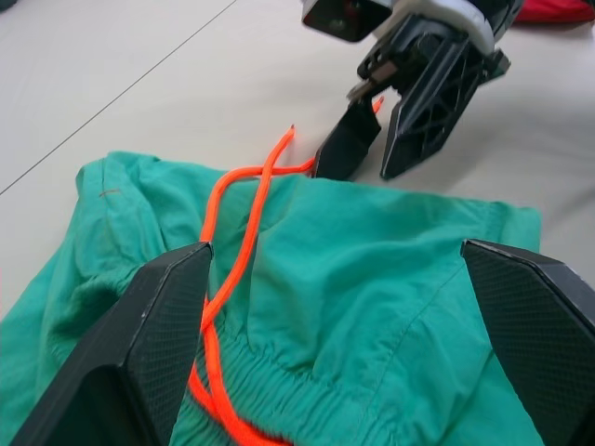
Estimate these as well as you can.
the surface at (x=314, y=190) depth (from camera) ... 0.194 m
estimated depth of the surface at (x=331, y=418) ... 0.130 m
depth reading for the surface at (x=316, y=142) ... 0.252 m
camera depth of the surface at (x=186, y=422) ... 0.138 m
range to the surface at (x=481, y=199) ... 0.213 m
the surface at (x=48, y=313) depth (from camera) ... 0.164 m
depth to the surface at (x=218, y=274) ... 0.187 m
